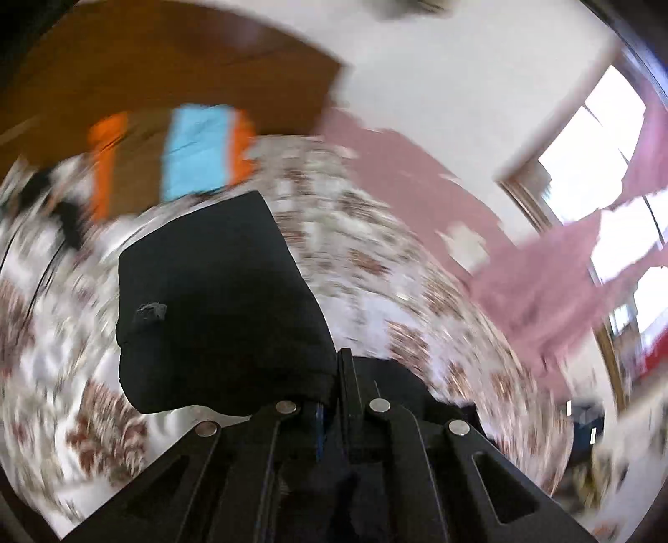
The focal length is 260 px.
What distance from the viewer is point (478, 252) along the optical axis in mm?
1029

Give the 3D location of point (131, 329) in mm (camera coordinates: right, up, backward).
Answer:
(-155, -30, -156)

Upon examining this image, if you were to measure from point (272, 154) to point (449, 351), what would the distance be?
2.944ft

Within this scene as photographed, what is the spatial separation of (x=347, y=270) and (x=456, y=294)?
0.508 meters

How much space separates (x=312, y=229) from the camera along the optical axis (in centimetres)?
74.1

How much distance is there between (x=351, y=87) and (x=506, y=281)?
1.200 metres

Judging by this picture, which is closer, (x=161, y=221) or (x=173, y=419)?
(x=173, y=419)

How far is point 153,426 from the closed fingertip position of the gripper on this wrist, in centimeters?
30.1

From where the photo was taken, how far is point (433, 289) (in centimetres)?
85.5

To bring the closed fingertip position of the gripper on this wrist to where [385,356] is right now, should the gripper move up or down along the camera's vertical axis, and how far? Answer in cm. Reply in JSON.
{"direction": "down", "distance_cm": 9.3}

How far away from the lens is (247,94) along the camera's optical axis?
0.667 m

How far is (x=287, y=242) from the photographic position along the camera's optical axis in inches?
25.25

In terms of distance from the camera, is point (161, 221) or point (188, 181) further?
point (188, 181)

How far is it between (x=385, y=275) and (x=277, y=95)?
2.627ft

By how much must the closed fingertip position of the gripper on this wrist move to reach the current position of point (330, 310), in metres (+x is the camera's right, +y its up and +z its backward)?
(0.000, -0.002, -0.369)

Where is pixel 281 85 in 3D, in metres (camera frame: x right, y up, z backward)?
(-0.186, 0.786, -0.735)

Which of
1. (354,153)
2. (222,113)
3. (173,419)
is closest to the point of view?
(173,419)

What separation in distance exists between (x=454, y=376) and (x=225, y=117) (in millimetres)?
1057

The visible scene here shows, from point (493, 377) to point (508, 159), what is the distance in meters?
0.907

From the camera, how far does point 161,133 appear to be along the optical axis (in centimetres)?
45.8

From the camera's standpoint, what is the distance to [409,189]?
109.5cm

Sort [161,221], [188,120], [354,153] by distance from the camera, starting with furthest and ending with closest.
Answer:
[354,153] → [188,120] → [161,221]

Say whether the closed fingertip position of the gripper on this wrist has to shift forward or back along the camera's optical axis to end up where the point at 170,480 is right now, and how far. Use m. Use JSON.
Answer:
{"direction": "back", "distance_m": 0.089}

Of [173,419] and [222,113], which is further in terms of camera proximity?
[222,113]

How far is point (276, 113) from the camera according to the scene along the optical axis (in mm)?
849

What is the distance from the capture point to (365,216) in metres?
0.907

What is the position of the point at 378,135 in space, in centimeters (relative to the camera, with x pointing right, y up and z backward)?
(23.4, 74.3, -105.8)
